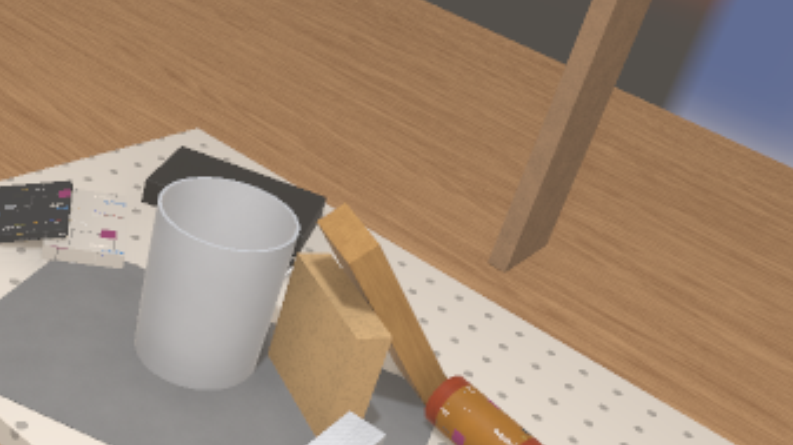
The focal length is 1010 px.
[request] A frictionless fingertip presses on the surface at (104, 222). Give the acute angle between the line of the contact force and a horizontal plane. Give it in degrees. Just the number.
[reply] 90
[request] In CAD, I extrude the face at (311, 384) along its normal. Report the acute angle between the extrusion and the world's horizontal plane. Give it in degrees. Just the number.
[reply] 0
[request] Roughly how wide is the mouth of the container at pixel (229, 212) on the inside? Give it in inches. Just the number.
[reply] 5
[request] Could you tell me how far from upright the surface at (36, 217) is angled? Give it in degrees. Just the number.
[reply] 74
